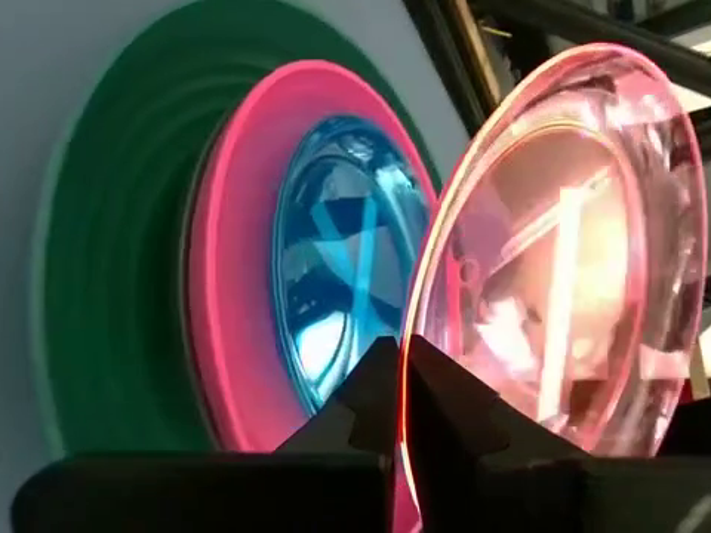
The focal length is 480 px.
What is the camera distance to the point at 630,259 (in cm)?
17.3

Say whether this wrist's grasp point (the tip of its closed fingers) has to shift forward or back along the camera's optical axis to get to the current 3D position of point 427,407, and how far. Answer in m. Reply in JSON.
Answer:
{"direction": "back", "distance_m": 0.031}

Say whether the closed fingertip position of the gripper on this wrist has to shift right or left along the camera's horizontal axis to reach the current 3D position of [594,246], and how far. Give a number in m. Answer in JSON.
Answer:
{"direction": "right", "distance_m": 0.073}

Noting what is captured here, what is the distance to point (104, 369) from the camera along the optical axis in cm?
11.7

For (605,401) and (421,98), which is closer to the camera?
(605,401)

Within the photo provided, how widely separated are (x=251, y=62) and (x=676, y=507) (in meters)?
0.175

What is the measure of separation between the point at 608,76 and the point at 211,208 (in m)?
0.123

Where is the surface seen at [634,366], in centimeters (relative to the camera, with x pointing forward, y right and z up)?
(17.5, 10.2, -3.7)

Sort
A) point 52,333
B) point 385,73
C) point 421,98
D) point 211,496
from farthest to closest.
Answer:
point 421,98 > point 385,73 > point 52,333 > point 211,496

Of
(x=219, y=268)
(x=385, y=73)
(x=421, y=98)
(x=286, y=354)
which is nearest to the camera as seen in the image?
(x=219, y=268)

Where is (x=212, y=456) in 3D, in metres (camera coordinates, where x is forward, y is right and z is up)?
(0.035, -0.011, -0.014)

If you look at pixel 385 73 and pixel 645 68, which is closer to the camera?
pixel 645 68

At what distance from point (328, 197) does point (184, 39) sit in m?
0.078

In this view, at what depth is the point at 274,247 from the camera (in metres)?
0.166

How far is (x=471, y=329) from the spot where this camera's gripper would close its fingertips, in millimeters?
40

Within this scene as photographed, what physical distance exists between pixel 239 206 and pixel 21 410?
0.078m

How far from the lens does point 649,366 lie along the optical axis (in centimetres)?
17.7

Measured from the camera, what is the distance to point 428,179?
0.257 m

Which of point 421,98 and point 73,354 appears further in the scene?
point 421,98

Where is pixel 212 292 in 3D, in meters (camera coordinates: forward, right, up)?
(0.124, -0.037, -0.007)

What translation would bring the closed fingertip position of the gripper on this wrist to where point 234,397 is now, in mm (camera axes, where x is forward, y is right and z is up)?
(14, -40, -14)

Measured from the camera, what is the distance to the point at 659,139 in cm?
16.5

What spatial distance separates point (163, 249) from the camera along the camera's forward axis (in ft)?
0.453

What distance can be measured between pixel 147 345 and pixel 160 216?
0.122 feet

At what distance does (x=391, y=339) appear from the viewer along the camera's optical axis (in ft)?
0.339

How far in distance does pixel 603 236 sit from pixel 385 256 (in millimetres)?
98

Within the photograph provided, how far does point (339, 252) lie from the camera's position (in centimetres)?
20.4
